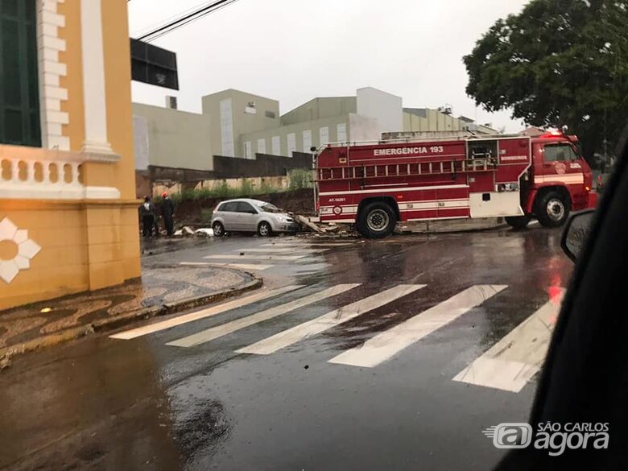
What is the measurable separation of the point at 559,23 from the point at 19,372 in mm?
27513

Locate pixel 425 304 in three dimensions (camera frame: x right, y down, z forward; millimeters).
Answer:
(1533, 952, 7262)

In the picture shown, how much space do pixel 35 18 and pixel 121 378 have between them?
6.79 metres

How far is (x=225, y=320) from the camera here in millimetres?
7199

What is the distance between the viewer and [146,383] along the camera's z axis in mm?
4777

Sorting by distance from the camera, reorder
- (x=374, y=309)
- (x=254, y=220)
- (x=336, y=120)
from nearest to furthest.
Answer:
(x=374, y=309)
(x=254, y=220)
(x=336, y=120)

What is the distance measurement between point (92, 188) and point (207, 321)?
3.68 meters

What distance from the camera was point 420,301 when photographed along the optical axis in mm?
7488

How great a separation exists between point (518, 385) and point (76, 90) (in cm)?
839

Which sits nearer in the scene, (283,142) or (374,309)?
(374,309)

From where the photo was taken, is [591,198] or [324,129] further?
[324,129]

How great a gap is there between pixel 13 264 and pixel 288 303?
4293mm

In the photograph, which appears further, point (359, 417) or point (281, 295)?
point (281, 295)

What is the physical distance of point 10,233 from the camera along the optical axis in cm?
810

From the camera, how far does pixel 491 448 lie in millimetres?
3150

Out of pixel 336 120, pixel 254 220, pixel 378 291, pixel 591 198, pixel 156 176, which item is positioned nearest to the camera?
pixel 378 291

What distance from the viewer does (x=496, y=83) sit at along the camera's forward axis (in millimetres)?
26625

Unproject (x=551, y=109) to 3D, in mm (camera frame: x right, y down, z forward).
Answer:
(11677, -6186, 26016)

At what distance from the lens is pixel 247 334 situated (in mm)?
6332

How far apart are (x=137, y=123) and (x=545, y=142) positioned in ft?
49.8

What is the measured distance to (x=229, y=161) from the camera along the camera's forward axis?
36375mm

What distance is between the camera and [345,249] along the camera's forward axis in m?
15.1

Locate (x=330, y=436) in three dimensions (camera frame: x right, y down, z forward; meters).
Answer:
(0.11, 1.31, 3.43)
